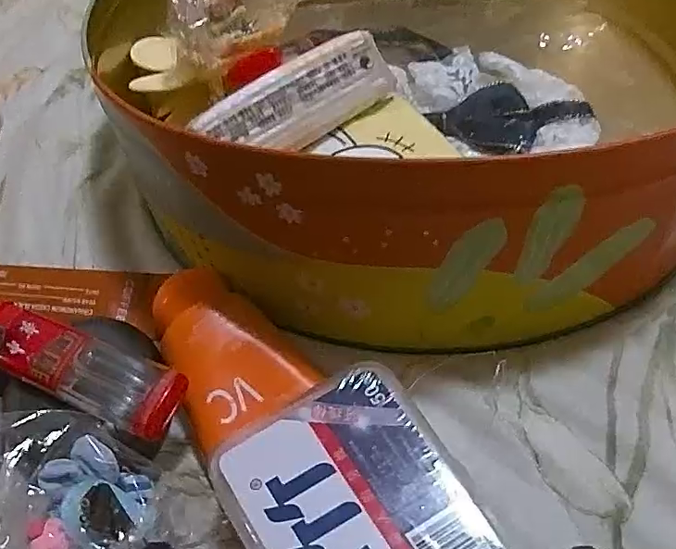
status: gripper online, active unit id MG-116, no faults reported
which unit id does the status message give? MG-116
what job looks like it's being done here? it looks like small items are being sorted into or out of a container.
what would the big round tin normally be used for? it's normally used for storing small things or treats.
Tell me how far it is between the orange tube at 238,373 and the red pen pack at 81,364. About 5.0cm
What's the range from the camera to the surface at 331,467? About 16.7cm
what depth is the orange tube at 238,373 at About 20.9cm
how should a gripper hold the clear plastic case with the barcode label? gently by its sides, without squeezing hard
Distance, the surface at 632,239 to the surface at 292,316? About 11.1cm
